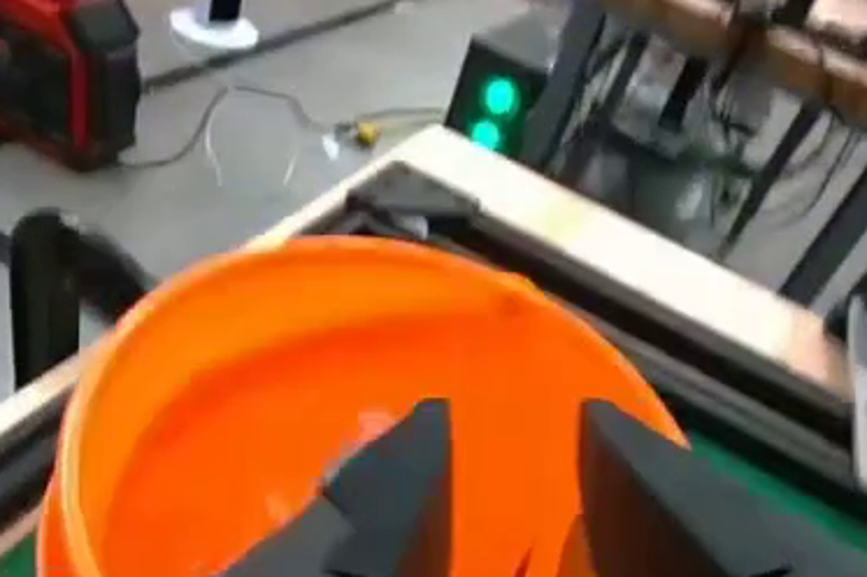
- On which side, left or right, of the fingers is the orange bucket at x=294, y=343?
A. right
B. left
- B
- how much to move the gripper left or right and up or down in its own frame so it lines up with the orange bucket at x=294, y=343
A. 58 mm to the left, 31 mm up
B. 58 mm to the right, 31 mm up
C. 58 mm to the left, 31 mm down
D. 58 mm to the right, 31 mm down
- C
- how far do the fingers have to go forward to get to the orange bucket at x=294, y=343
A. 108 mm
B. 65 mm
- A
